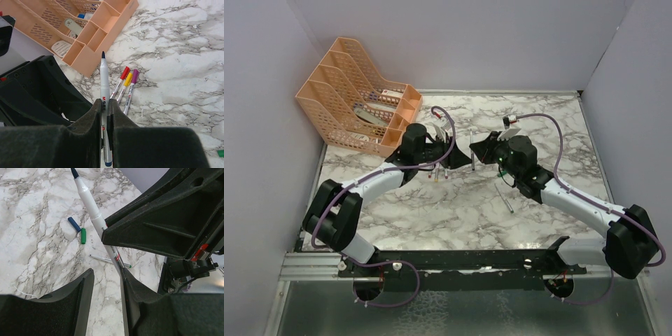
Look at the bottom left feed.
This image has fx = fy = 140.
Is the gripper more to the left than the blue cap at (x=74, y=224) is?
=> no
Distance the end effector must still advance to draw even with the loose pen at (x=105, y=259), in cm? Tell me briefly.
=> 13.8 centimeters forward.
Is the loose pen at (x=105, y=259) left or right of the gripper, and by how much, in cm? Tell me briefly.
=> Just about 1.2 centimeters left.
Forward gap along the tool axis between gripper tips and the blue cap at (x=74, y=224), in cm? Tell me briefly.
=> Close to 19.7 centimeters.
